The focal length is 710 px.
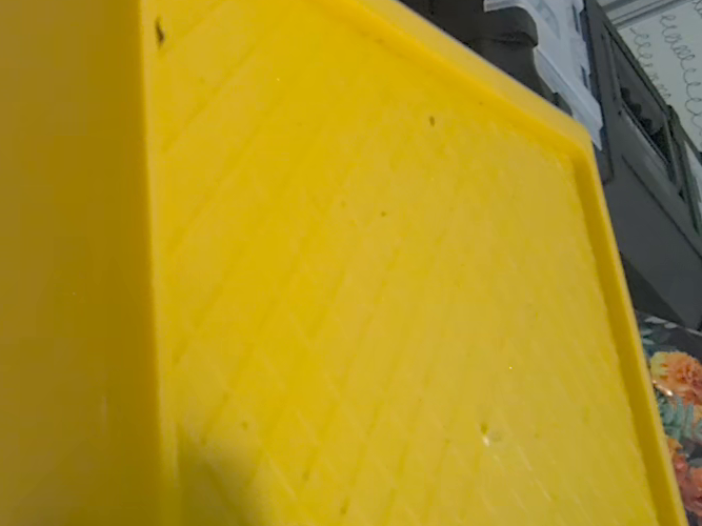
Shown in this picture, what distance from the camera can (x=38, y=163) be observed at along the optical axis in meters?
0.099

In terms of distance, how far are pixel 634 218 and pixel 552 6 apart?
0.133 m

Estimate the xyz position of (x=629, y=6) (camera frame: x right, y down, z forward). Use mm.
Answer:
(261, -242, 785)

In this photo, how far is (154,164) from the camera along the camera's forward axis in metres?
0.086

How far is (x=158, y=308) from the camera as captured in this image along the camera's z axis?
81mm

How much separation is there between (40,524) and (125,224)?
3.7cm

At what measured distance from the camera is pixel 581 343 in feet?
0.676

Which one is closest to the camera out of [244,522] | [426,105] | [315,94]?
[244,522]

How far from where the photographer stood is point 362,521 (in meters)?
0.115

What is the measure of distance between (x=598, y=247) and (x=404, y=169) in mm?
93

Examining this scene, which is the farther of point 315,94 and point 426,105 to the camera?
point 426,105

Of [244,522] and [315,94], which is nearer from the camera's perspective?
[244,522]

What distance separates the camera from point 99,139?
0.300ft

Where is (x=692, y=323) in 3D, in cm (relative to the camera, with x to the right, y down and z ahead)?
(21.1, 3.2, 55.9)

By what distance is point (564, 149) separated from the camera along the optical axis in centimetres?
22.6

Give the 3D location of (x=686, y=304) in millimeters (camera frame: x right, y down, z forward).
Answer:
(206, 20, 553)

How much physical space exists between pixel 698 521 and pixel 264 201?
411mm

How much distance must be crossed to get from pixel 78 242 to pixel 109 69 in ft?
0.077

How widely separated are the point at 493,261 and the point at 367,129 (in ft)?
0.158

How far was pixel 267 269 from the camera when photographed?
112 mm

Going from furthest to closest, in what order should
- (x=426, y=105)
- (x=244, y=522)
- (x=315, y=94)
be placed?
(x=426, y=105) > (x=315, y=94) > (x=244, y=522)

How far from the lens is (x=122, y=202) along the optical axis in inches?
3.41
